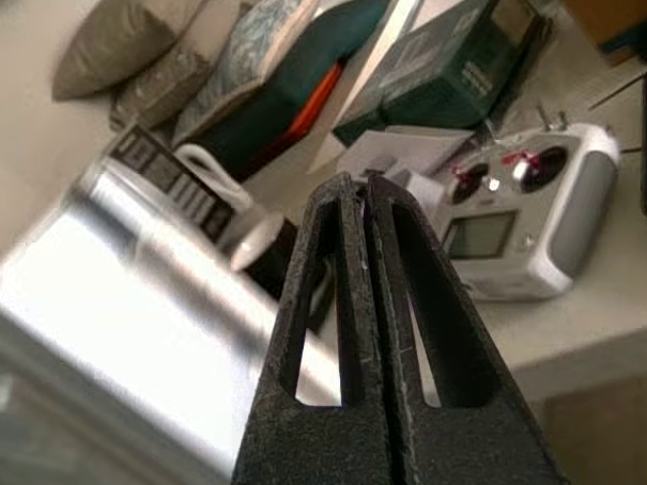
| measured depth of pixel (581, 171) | 52.8 centimeters |
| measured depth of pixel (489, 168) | 60.6 centimeters |
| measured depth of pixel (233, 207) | 126.5 centimeters |
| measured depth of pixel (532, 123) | 70.8 centimeters |
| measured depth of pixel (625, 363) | 47.0 centimeters |
